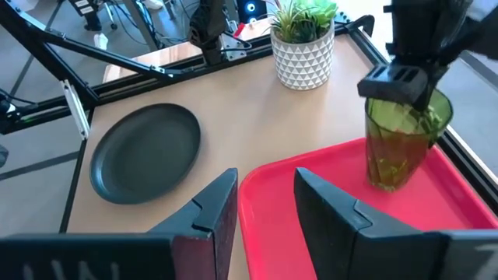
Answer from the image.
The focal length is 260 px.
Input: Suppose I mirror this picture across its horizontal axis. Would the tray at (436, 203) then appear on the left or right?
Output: Right
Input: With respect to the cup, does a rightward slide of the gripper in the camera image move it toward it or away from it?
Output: Toward it
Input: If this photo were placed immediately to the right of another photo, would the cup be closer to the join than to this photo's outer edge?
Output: No
